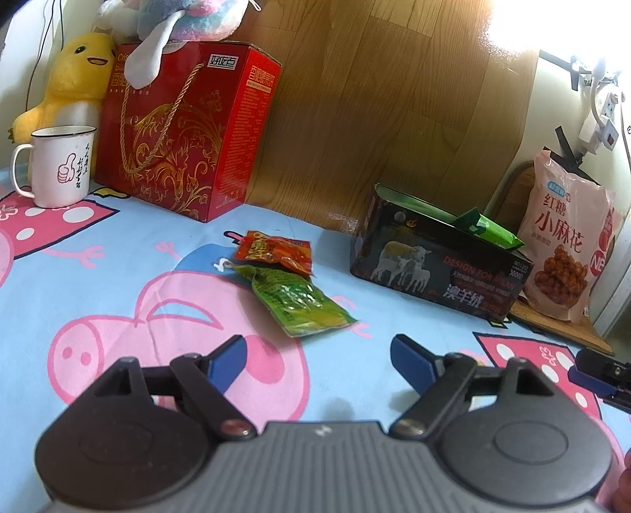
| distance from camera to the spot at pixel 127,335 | 0.15 meters |
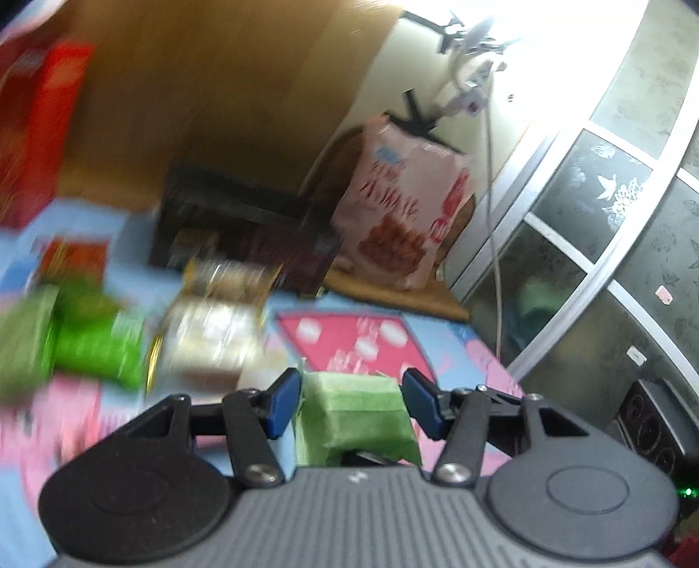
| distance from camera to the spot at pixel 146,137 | 0.32 meters |
